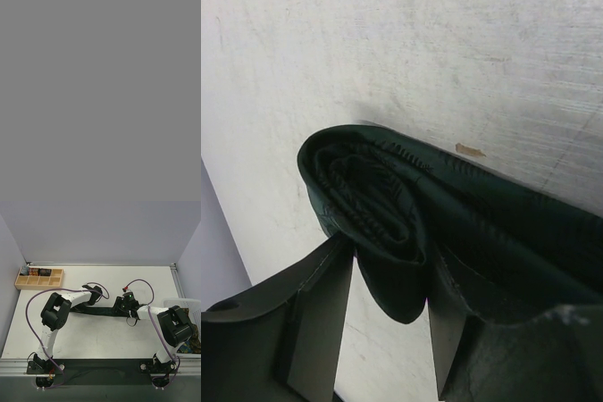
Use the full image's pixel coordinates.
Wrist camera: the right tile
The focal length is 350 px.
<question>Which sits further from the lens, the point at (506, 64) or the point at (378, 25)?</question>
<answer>point at (378, 25)</answer>
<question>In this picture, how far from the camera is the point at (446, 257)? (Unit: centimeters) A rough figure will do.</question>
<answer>11</answer>
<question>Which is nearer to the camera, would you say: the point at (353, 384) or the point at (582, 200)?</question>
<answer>point at (582, 200)</answer>
